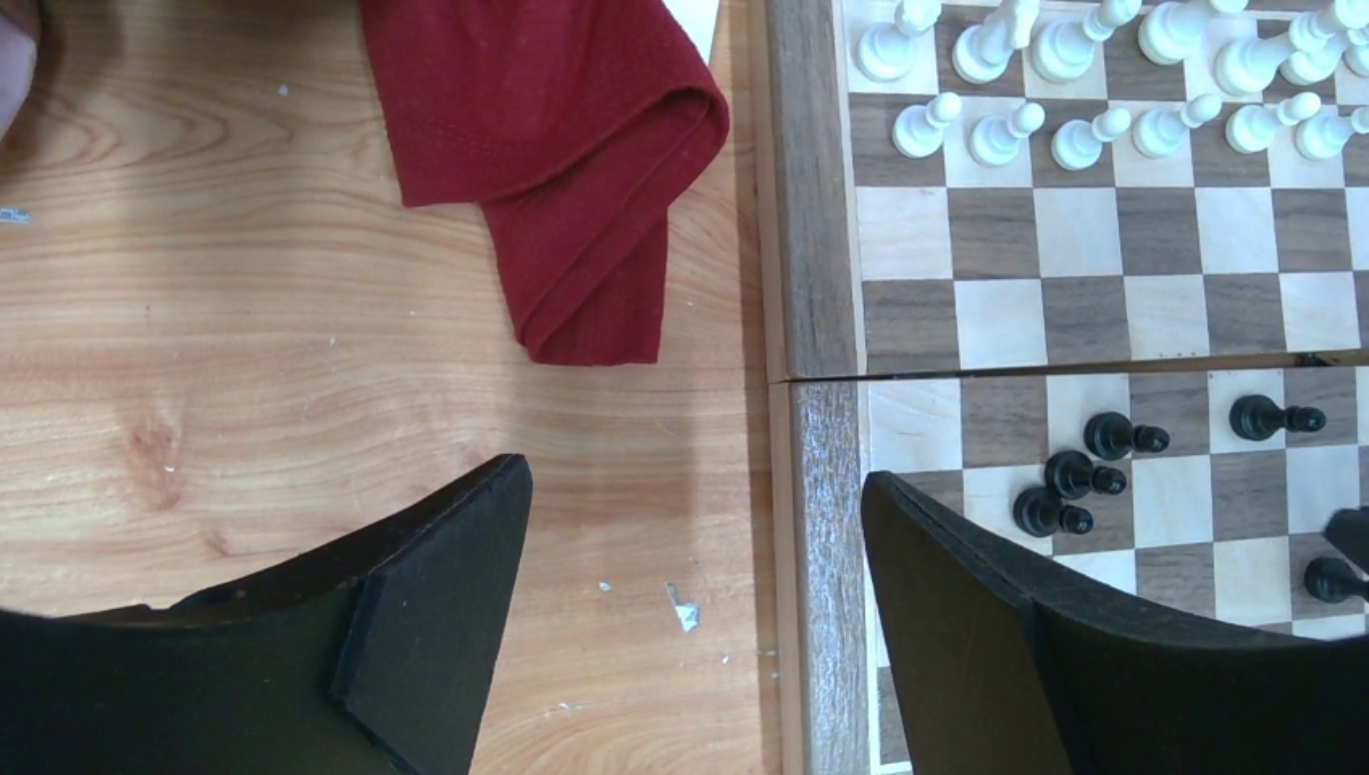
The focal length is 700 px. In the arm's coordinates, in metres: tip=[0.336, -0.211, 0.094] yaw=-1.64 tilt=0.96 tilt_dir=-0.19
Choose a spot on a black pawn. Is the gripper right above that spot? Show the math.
Black pawn: pixel (1256, 415)
Where the gripper would land: (653, 469)
Error right in the picture ~ 0.200 m
Error up in the picture ~ 0.022 m
Picture right, in the arm's axes = (cos(yaw), sin(yaw)) = (cos(-1.64), sin(-1.64)) = (-0.069, -0.998)
Picture up, in the arm's axes = (-sin(yaw), cos(yaw)) = (0.998, -0.069)
Move = error right * picture right + error up * picture up = 0.200 * (-0.069, -0.998) + 0.022 * (0.998, -0.069) = (0.008, -0.201) m
Target = tip + move = (0.336, -0.211) + (0.008, -0.201) = (0.344, -0.412) m
Length of the move = sqrt(0.008**2 + (-0.201)**2) = 0.201 m
Lined up (within 0.02 m)? 0.201 >= 0.02, so no
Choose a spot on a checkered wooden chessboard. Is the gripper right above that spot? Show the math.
Checkered wooden chessboard: pixel (1185, 254)
Where the gripper would land: (653, 469)
Error right in the picture ~ 0.175 m
Error up in the picture ~ 0.075 m
Picture right, in the arm's axes = (cos(yaw), sin(yaw)) = (cos(-1.64), sin(-1.64)) = (-0.069, -0.998)
Picture up, in the arm's axes = (-sin(yaw), cos(yaw)) = (0.998, -0.069)
Move = error right * picture right + error up * picture up = 0.175 * (-0.069, -0.998) + 0.075 * (0.998, -0.069) = (0.063, -0.180) m
Target = tip + move = (0.336, -0.211) + (0.063, -0.180) = (0.399, -0.391) m
Length of the move = sqrt(0.063**2 + (-0.180)**2) = 0.191 m
Lined up (within 0.02 m)? 0.191 >= 0.02, so no
